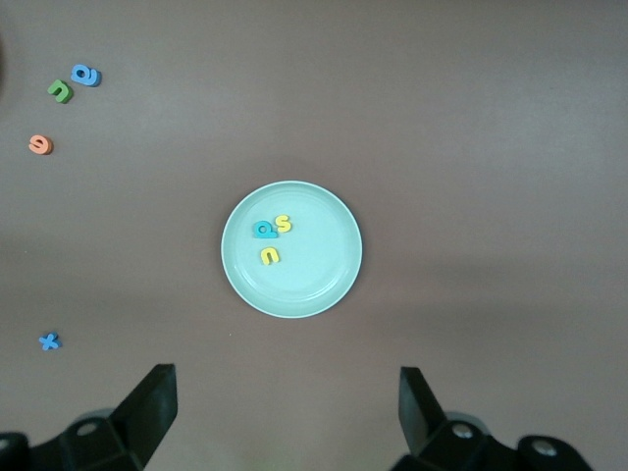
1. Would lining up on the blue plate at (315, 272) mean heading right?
yes
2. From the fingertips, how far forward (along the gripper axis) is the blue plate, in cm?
39.7cm
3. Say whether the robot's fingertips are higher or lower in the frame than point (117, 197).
lower
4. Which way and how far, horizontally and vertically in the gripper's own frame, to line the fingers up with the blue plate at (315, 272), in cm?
right: 1.3cm / down: 3.8cm
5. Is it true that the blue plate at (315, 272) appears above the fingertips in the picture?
yes
